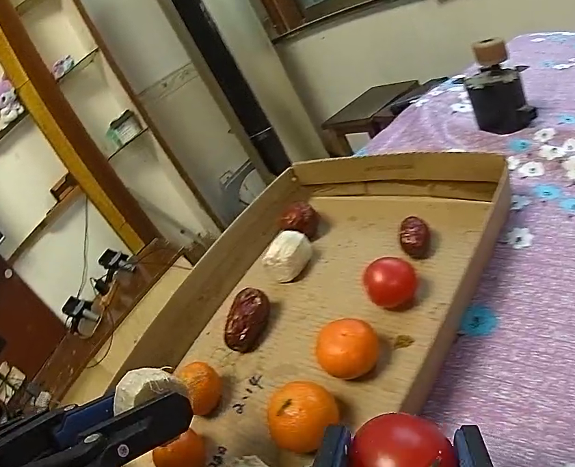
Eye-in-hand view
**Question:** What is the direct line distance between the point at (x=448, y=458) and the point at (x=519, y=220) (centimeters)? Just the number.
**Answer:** 21.1

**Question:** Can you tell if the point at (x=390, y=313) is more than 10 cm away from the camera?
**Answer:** Yes.

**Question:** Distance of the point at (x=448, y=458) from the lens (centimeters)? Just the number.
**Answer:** 9.3

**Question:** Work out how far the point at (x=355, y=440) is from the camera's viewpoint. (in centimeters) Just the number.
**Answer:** 10.6

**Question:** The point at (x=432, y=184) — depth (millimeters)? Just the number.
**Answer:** 311

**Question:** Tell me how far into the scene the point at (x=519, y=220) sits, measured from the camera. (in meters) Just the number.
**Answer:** 0.255

